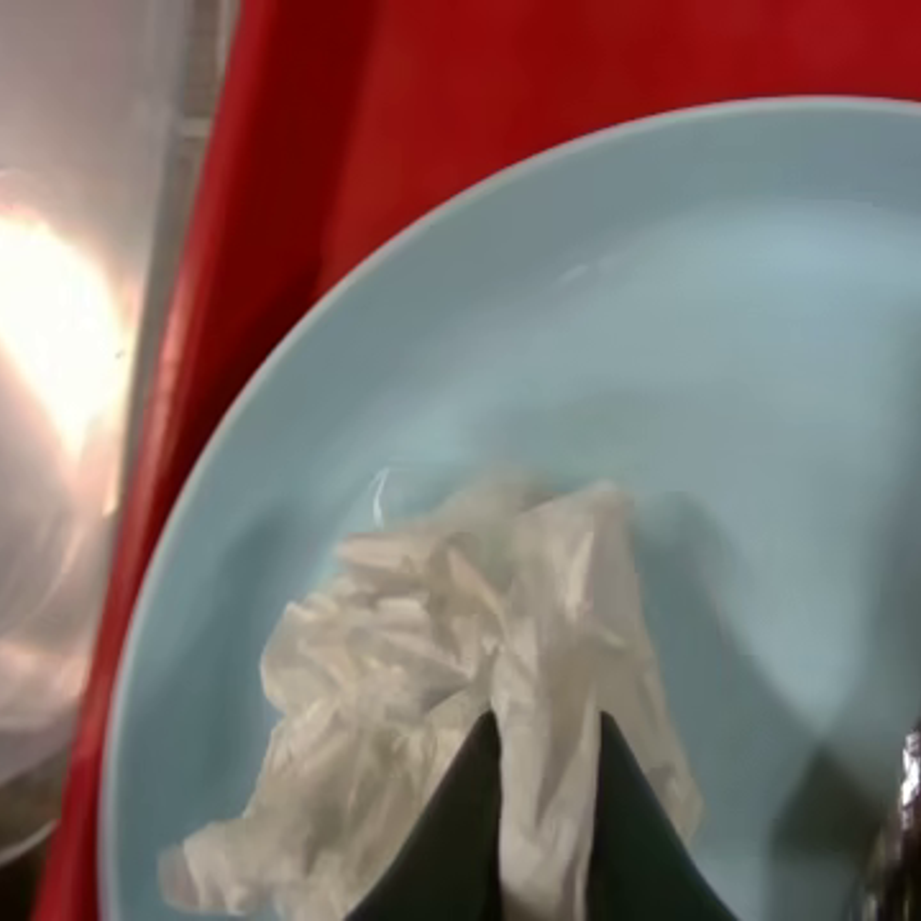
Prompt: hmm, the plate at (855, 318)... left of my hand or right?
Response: right

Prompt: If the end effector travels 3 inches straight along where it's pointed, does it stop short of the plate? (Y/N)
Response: N

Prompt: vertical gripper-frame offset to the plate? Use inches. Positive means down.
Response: -1.4

